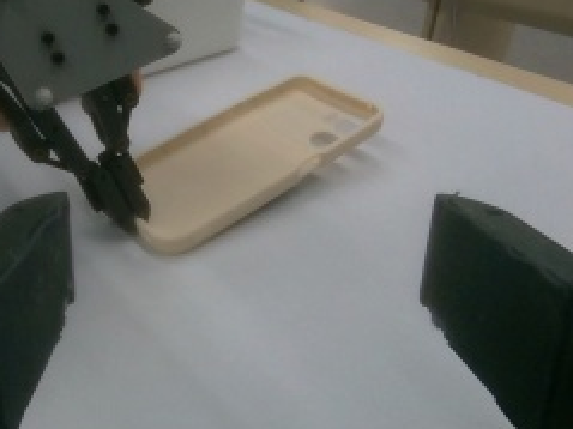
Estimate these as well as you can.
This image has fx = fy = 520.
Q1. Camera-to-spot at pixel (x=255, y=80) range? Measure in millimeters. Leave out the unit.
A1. 437

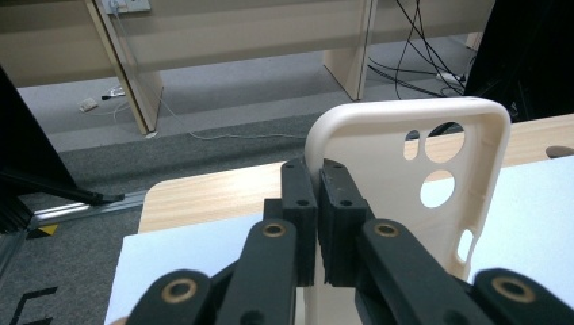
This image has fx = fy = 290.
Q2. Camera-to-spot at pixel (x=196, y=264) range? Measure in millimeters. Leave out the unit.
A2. 267

